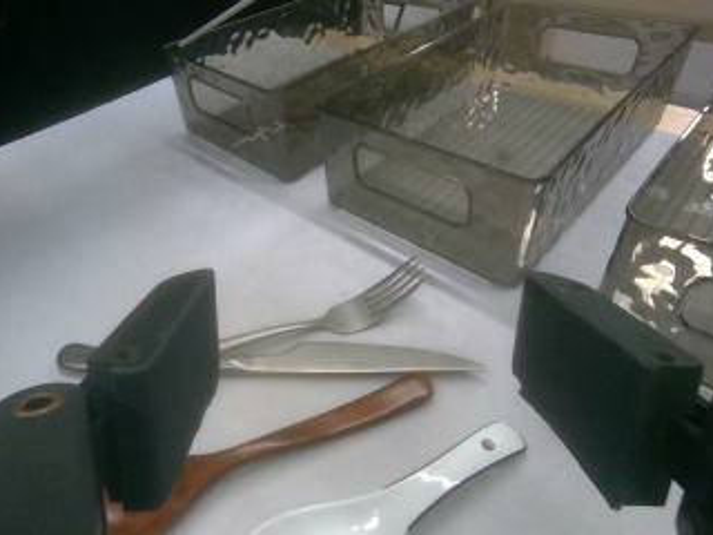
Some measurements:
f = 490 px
(1) What is the distance between the camera and the surface at 110,157?
Solution: ~42.8 cm.
(2) From the camera's point of view, is the surface at 475,112 or the surface at 370,181 farther away?
Solution: The surface at 475,112.
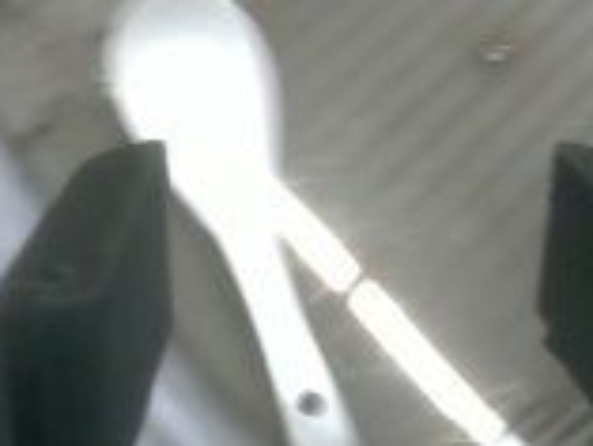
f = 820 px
(3) What is the distance between the camera and the surface at 205,292?
Solution: ~22.6 cm.
(4) From the camera's point of view, is the surface at 103,421 or the surface at 183,122 farther away?
Solution: The surface at 183,122.
